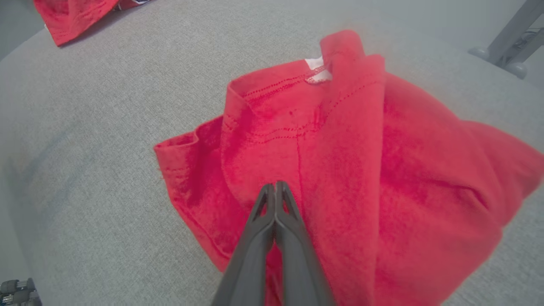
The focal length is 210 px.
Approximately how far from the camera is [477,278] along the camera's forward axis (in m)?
0.12

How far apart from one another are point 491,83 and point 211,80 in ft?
0.91

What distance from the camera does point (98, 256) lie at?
0.497ft

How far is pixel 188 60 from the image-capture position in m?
0.22

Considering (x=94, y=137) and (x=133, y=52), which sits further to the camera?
(x=133, y=52)

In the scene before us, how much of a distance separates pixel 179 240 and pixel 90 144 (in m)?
0.13

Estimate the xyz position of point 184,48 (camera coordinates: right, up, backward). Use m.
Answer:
(-0.097, 0.116, -0.234)

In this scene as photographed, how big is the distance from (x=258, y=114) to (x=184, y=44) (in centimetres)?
15.0

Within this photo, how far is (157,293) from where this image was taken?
13.5 centimetres

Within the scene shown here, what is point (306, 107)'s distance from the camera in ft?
0.52

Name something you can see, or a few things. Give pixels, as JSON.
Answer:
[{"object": "crumpled red garment", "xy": [340, 140]}]

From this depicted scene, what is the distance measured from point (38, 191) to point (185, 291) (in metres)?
0.17

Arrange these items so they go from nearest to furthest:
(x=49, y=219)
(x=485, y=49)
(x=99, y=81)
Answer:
(x=49, y=219) < (x=99, y=81) < (x=485, y=49)

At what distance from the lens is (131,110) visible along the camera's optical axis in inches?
7.81

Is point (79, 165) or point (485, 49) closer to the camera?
point (79, 165)

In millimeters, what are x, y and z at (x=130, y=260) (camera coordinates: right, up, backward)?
(-99, -77, -146)

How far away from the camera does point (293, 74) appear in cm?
17.1

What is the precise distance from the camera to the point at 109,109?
0.20 meters
